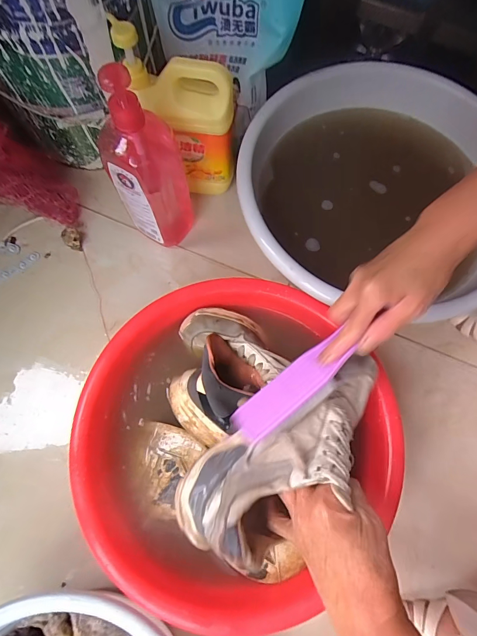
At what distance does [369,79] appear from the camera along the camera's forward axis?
531 mm

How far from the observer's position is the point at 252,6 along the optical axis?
433 mm

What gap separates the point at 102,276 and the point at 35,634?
0.471 meters

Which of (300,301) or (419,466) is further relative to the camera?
(419,466)

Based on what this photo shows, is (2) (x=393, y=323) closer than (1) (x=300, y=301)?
Yes

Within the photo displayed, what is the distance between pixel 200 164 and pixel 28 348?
389 mm

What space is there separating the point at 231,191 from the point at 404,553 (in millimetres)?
601

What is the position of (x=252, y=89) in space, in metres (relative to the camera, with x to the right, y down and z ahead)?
(0.021, -0.335, 0.519)

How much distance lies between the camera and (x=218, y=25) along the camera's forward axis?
1.570 feet

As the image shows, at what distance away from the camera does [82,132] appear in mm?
556

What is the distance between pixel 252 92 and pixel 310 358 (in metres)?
0.416

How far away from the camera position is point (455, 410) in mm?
534

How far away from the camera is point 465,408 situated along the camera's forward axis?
53.6 centimetres

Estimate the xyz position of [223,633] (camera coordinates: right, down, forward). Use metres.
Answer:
(-0.014, 0.307, 0.343)

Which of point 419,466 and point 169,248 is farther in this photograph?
point 169,248

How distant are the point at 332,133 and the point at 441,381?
0.422 meters

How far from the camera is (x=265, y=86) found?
0.522 metres

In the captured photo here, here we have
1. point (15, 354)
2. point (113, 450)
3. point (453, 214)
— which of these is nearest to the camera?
point (453, 214)

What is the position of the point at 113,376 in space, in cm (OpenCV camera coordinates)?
(-15.5, 7.3, 43.6)

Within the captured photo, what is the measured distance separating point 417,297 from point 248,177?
0.875 feet

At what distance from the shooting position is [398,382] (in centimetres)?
53.8

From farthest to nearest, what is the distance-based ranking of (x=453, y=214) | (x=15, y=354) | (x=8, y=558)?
(x=15, y=354) → (x=8, y=558) → (x=453, y=214)

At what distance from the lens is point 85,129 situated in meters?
0.551
